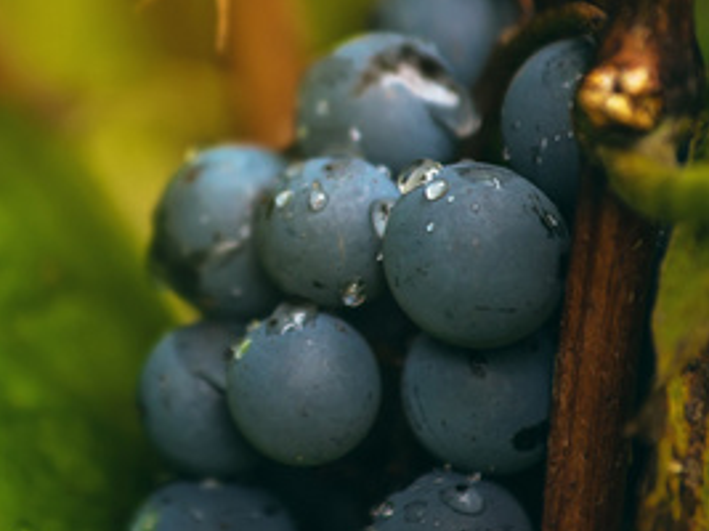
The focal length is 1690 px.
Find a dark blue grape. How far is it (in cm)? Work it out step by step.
Position in the image: (383, 102)
Opposite edges: (298, 99), (473, 107)
Span in the image = √((473 - 298)² + (107 - 99)²) = 175 px
True span ≈ 1.4 cm
Depth = focal length · true span / span in the image = 1690 · 1.4 / 175 = 13.5 cm
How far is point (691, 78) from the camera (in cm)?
11.2
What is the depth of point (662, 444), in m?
0.117
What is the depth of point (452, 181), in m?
0.121
